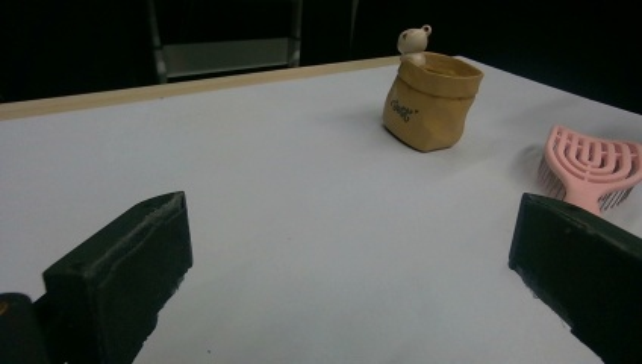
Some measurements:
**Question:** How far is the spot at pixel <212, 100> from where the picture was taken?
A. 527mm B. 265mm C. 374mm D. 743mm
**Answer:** C.

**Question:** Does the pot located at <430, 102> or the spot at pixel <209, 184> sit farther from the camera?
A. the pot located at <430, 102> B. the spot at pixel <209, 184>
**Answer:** A.

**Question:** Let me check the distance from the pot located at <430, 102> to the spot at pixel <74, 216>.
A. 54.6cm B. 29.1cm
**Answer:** B.

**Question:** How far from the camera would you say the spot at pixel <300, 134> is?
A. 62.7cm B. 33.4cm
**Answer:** B.

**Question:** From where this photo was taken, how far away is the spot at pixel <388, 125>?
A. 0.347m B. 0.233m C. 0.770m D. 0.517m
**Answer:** A.

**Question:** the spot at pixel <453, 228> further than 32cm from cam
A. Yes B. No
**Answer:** B.

